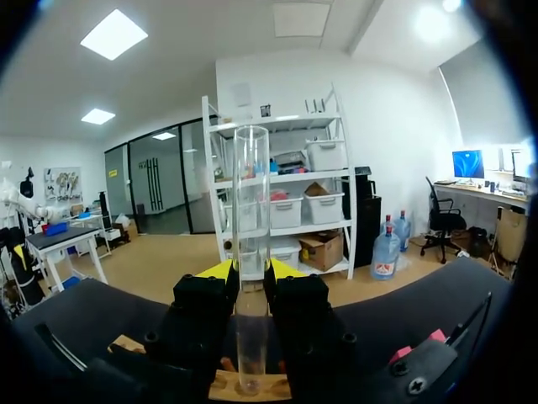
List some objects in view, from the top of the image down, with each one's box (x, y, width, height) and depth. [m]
1. white metal shelf: [208, 113, 132, 26], 1.378 m
2. white plastic storage bin: [306, 140, 41, 31], 1.257 m
3. white metal shelf: [214, 169, 135, 20], 1.310 m
4. white plastic storage bin: [305, 193, 39, 32], 1.309 m
5. white plastic storage bin: [271, 196, 32, 33], 1.351 m
6. large blue water bottle: [394, 210, 16, 42], 1.446 m
7. white metal shelf: [222, 220, 129, 20], 1.342 m
8. large blue water bottle: [371, 225, 29, 55], 1.157 m
9. cardboard box: [299, 231, 44, 40], 1.332 m
10. white plastic storage bin: [271, 237, 30, 32], 1.412 m

